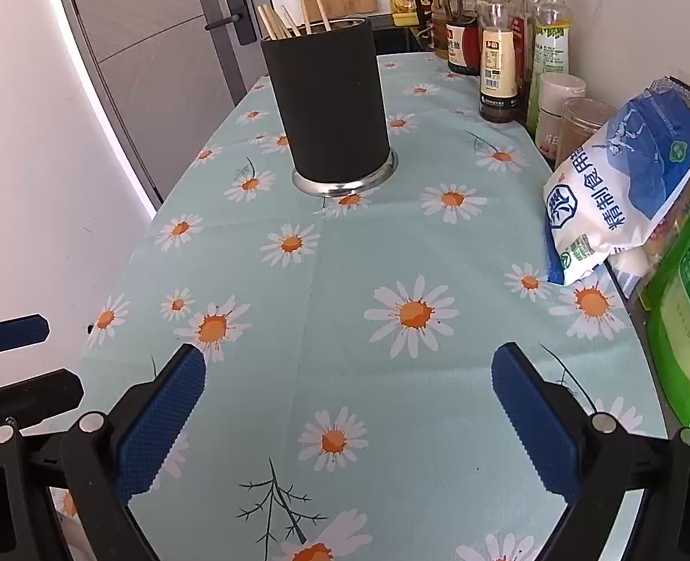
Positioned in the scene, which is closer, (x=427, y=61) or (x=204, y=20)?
(x=427, y=61)

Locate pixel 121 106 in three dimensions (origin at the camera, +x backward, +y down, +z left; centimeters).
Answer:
(-128.7, -77.9, 104.4)

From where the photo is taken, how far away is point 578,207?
9.37 inches

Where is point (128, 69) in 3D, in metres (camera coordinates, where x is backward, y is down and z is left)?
(-1.154, -0.889, 0.948)

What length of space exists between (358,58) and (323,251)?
0.575ft

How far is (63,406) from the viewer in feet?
0.374

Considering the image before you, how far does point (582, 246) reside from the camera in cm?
22.6

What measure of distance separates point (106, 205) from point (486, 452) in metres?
1.811

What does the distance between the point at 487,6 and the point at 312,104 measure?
0.260 meters

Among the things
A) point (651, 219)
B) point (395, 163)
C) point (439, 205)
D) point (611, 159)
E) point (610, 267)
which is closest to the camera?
point (651, 219)

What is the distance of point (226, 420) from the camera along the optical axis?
0.220 m

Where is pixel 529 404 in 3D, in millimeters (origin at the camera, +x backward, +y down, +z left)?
(-84, 35, -49)

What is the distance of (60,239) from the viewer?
1169mm

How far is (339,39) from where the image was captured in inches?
9.94

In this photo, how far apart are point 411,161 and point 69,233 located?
5.005 feet

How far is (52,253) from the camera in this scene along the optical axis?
1134 millimetres

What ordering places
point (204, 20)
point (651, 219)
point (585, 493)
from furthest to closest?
point (204, 20) > point (651, 219) > point (585, 493)

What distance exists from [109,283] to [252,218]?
1525mm

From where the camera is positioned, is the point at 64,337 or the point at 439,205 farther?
the point at 64,337

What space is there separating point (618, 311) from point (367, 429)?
0.199 meters

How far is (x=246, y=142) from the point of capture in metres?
0.497

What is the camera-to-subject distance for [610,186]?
0.215m

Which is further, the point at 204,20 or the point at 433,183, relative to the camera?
the point at 204,20
